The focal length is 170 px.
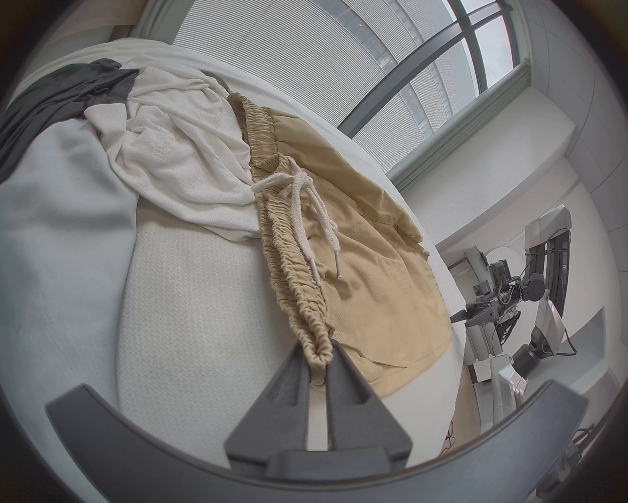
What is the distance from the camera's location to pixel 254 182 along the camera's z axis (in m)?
0.141

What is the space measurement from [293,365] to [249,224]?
96 mm

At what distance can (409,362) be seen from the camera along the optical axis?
0.151 metres

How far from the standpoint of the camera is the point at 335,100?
0.982 meters

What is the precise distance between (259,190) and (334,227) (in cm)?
7.5

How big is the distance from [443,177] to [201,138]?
2.223 m

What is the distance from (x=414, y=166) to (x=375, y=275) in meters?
1.916

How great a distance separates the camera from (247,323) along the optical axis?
9.0 centimetres

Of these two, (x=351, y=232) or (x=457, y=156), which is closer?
(x=351, y=232)

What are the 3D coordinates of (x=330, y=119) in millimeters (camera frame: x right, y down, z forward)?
(132, -1036, 1111)

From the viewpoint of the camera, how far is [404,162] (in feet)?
4.948

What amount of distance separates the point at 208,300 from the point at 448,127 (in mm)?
2142

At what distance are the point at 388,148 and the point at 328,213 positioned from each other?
1.678 m

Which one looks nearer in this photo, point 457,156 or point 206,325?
point 206,325

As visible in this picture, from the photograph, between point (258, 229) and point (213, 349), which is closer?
point (213, 349)

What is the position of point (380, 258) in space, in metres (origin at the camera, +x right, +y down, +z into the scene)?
(0.092, 0.008, 0.223)

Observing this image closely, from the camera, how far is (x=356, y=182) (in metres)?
0.203

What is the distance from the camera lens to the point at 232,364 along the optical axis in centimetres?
7.1

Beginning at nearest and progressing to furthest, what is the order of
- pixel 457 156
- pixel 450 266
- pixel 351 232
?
pixel 351 232 → pixel 457 156 → pixel 450 266

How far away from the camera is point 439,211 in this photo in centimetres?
158.8

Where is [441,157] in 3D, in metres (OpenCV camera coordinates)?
(1.417, -1.048, 1.439)

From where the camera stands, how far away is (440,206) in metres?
1.575

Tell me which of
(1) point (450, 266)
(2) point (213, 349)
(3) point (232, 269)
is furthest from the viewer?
(1) point (450, 266)
